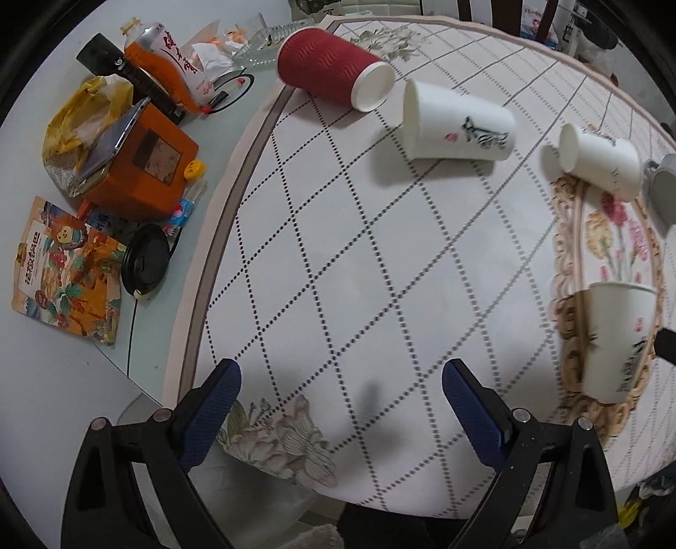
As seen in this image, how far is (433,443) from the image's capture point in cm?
16.5

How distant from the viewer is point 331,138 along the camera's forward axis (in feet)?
0.767

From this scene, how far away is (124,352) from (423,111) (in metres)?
0.438

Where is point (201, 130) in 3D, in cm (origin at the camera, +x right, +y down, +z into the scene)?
(-20.8, -23.6, 30.1)

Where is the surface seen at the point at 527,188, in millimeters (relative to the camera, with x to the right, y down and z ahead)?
(172, -89, 181)

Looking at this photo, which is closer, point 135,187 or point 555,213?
point 555,213

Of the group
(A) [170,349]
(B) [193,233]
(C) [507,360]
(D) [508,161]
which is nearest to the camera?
(C) [507,360]

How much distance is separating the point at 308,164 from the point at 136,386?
0.356 m

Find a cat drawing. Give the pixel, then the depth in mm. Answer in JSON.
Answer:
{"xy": [486, 136], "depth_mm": 152}

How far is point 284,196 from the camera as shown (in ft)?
0.763

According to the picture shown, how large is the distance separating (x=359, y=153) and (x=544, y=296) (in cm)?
20.9

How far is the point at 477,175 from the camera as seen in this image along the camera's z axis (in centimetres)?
19.4

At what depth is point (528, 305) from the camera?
167mm

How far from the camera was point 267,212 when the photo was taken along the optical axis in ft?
0.766

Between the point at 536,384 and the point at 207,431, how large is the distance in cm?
22.2

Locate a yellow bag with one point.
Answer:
[85, 123]

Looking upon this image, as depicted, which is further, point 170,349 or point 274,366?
point 170,349

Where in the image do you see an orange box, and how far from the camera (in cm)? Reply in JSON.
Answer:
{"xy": [144, 169], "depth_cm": 20.8}

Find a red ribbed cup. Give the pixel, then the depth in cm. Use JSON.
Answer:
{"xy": [332, 72], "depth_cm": 18.5}

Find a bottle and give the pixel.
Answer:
(165, 63)

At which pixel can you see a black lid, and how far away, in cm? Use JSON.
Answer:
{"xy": [146, 260], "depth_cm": 26.4}

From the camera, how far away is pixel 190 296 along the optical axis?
24.1cm

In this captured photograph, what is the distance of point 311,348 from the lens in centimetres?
20.1
